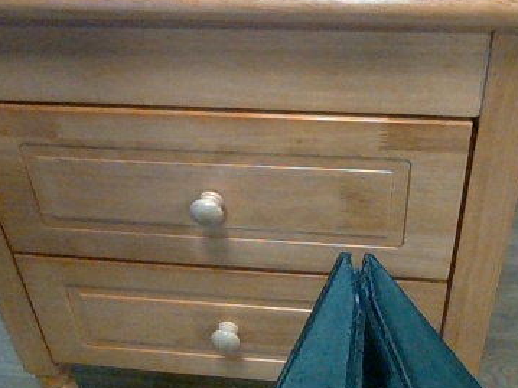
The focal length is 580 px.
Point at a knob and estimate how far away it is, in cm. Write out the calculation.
Position in the image: (209, 204)
Endpoints: (207, 191), (207, 227)
Apparent size = 227 - 191 = 36 px
Physical size ≈ 2.6 cm
Distance from the camera = focal length · physical size / apparent size = 580 · 2.6 / 36 = 41.9 cm
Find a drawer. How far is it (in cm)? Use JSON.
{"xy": [94, 182], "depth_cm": 43.6}
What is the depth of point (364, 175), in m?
0.406
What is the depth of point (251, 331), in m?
0.505
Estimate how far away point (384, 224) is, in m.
0.428
